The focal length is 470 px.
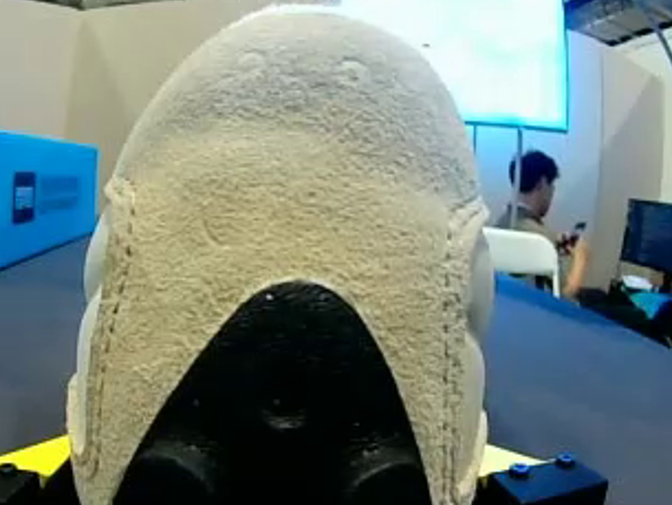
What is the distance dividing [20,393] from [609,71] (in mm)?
2940

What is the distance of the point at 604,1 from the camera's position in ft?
12.73

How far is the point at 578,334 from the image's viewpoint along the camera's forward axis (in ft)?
1.28

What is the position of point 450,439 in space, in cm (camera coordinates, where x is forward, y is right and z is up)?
(7.0, 1.9, -3.0)

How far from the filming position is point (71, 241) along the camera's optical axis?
573 millimetres

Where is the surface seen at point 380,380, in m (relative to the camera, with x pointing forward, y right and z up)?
(0.064, 0.006, -0.018)

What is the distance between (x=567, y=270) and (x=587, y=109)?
1.00 metres

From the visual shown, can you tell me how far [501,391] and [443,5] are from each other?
1938 millimetres

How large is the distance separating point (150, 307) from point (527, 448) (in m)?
0.19

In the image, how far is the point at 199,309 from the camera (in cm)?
6.7

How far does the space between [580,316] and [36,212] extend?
618 millimetres

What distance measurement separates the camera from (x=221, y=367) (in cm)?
6.1

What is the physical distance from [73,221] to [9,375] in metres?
0.46

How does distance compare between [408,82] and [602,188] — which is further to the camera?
[602,188]

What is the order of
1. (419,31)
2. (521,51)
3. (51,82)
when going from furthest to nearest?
(51,82), (419,31), (521,51)

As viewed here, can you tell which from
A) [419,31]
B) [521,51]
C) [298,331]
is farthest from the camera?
[419,31]

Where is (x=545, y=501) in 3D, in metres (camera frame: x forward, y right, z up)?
(0.066, 0.037, -0.041)

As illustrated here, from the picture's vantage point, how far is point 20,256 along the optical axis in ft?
1.38

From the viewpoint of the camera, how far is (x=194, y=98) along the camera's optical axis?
7.6cm

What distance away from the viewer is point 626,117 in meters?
2.31

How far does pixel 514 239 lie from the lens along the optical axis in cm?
163.0

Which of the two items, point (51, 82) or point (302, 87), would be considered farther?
point (51, 82)

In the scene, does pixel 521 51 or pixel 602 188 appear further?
pixel 602 188
